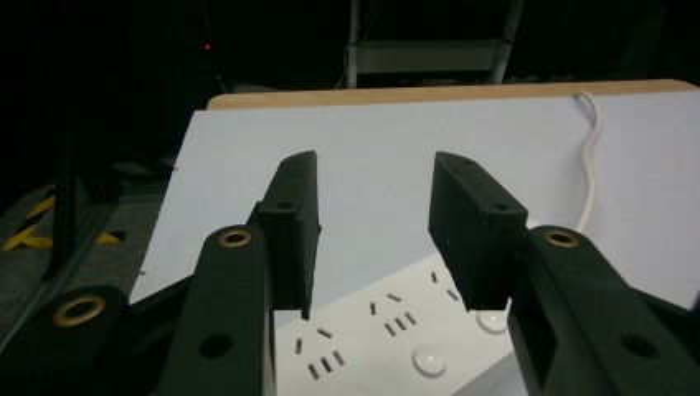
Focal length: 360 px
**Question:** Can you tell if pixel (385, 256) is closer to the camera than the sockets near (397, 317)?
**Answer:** No.

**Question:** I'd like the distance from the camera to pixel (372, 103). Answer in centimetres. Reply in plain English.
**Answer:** Relative to the camera, pixel (372, 103) sits at a depth of 52.3 centimetres.

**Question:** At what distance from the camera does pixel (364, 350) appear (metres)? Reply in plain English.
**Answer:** Measured from the camera, pixel (364, 350) is 0.167 metres away.

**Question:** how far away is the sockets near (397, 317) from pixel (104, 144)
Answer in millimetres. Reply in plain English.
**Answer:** The vector from pixel (104, 144) to the sockets near (397, 317) has a length of 1357 millimetres.

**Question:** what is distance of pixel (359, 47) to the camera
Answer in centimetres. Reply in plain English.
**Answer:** The depth of pixel (359, 47) is 178.7 centimetres.

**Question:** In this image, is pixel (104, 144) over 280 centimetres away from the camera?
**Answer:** No.

